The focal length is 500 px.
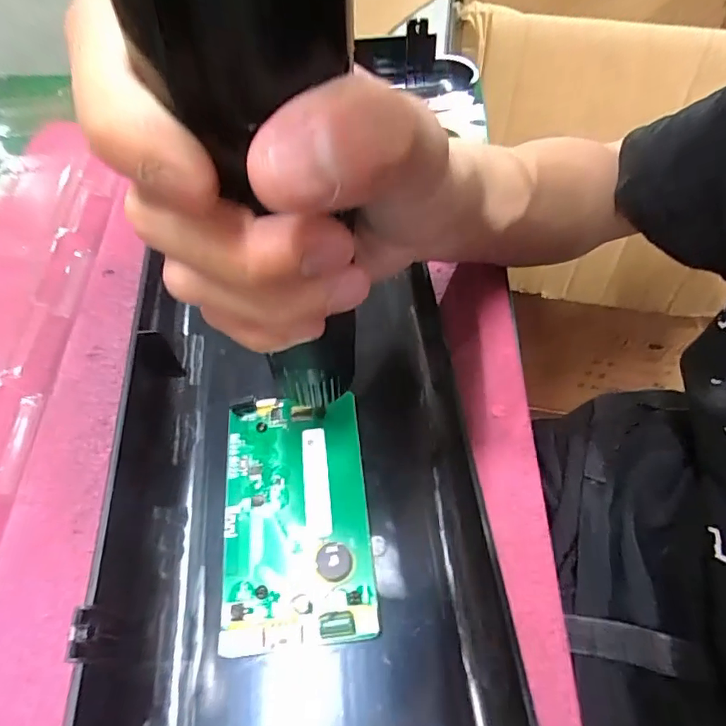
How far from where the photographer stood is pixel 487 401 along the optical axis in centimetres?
24.4

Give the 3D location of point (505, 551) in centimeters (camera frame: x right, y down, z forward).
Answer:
(6.0, 8.0, 20.6)

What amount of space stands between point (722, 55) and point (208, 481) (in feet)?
1.554

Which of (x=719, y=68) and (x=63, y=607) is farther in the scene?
(x=719, y=68)

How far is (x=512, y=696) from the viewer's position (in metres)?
0.178

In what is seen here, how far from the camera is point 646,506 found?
0.368 m

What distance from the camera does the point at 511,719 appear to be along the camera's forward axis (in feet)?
0.571

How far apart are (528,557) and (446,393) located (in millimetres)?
78

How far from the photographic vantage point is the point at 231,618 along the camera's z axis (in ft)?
0.625

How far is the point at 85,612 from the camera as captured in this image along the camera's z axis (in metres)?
0.153

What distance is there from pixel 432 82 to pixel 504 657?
1.222 ft

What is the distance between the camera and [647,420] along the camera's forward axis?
0.391 metres

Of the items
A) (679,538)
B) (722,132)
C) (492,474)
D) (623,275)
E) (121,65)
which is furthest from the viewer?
(623,275)

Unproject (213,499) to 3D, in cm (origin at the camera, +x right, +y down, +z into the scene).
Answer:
(-6.7, 6.2, 22.3)

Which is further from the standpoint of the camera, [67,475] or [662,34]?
[662,34]

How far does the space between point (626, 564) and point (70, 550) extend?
0.353 m

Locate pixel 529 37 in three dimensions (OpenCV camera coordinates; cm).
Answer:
(13.1, -25.5, 39.0)

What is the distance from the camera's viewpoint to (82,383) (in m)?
0.259

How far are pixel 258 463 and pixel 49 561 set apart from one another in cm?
9.5

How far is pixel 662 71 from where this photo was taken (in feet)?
1.278

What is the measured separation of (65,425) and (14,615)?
3.35 inches

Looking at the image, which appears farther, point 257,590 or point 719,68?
point 719,68

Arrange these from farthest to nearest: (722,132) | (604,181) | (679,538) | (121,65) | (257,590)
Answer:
(679,538) > (604,181) > (722,132) > (257,590) > (121,65)
